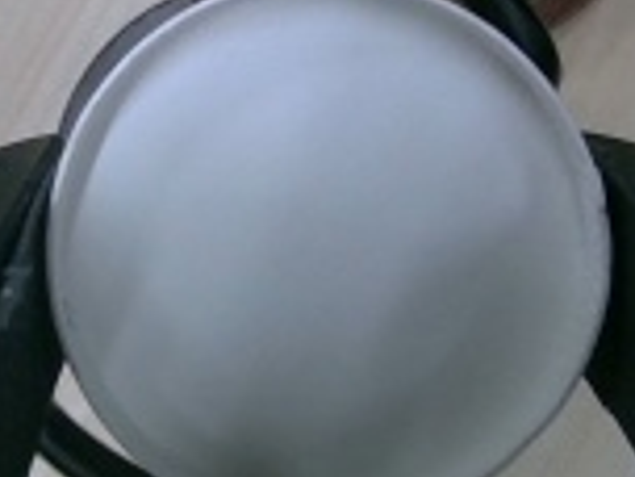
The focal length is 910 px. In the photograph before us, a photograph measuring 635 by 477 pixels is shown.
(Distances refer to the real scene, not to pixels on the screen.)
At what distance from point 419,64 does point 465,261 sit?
0.062 ft

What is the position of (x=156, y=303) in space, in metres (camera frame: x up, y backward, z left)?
(-0.006, -0.085, 0.015)

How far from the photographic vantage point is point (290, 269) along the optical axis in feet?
0.28

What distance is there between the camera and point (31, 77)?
0.24 m

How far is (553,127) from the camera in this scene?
0.09m

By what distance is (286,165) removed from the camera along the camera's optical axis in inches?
3.36

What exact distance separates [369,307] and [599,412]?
18.8cm

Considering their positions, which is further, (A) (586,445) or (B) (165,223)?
(A) (586,445)

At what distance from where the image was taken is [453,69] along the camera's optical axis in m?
0.09

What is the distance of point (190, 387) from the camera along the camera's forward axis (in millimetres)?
86

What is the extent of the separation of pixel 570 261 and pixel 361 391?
0.02m

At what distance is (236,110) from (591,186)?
0.03m

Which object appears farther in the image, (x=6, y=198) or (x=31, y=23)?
(x=31, y=23)

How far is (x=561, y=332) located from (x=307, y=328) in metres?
0.02

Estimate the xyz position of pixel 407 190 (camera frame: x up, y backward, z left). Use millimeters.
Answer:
(5, -87, -8)

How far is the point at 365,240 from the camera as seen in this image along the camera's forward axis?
8.7 cm

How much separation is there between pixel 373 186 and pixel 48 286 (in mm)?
32

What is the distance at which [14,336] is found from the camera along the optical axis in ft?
0.25

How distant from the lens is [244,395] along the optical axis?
8.6cm

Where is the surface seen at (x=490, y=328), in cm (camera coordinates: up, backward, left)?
(-0.8, -8.8, -1.6)

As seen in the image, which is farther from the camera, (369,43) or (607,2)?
(607,2)
